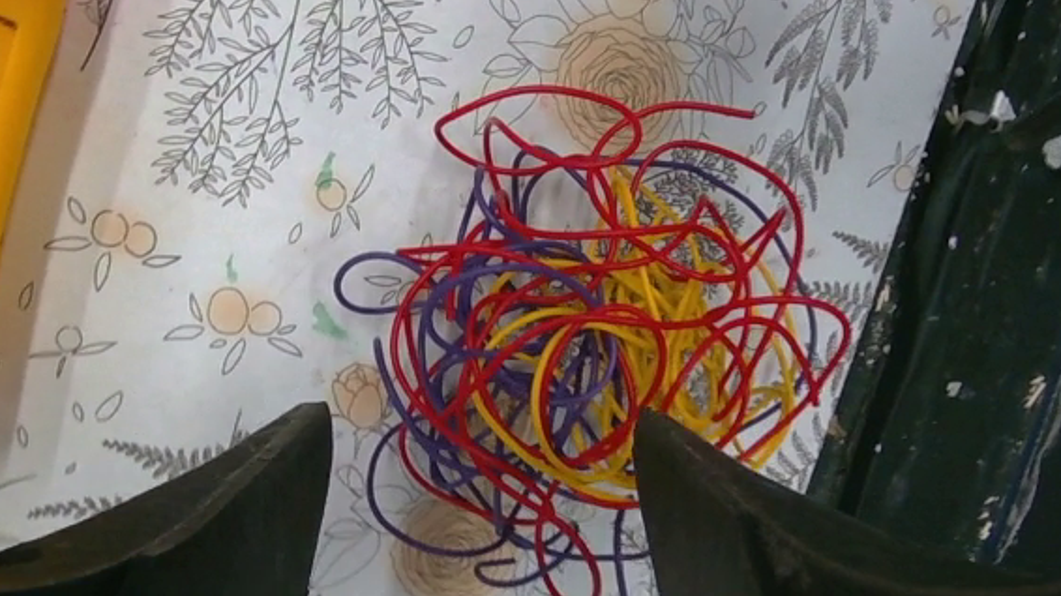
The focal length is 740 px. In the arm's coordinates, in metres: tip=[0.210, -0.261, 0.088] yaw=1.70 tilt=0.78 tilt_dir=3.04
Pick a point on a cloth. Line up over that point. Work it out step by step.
Cloth: at (272, 38)
Going straight down, the gripper lands at: (439, 376)
Error right in the picture ≈ -0.043 m
Error up in the picture ≈ 0.090 m
Picture right, in the arm's axes = (cos(yaw), sin(yaw)) = (cos(1.70), sin(1.70)) = (-0.129, 0.992)
Picture up, in the arm's axes = (-sin(yaw), cos(yaw)) = (-0.992, -0.129)
Move = error right × picture right + error up × picture up = -0.043 × (-0.129, 0.992) + 0.090 × (-0.992, -0.129) = (-0.084, -0.054) m
Target = tip + move = (0.210, -0.261) + (-0.084, -0.054) = (0.126, -0.315) m
Distance to move = √((-0.084)² + (-0.054)²) = 0.100 m
Lined up already (within 0.02 m)? 0.100 ≥ 0.02, so no
